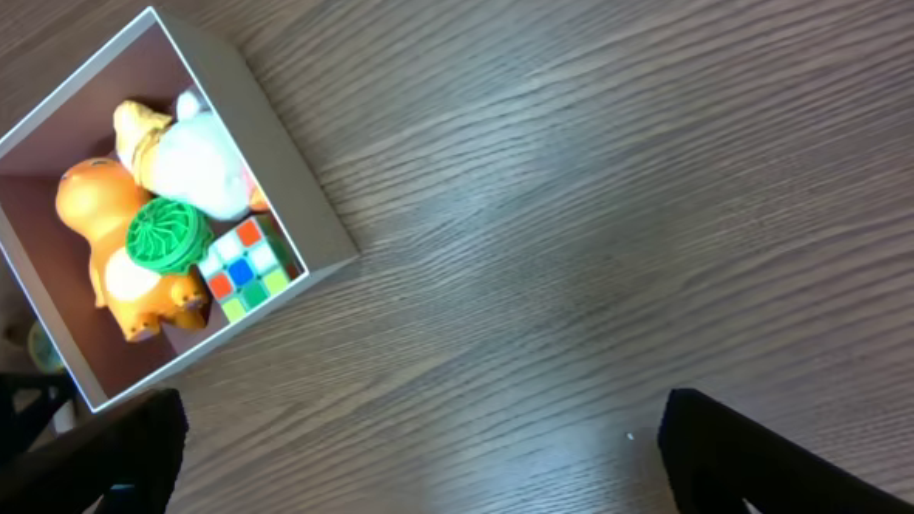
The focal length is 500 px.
**Question:** Is the box @ 296,189 left or right of the robot hand?
(A) left (B) right
**Answer:** (A)

**Question:** Would the gripper still be short of the box @ 296,189 after advancing 24 in in the direction it points?
(A) No (B) Yes
**Answer:** (A)

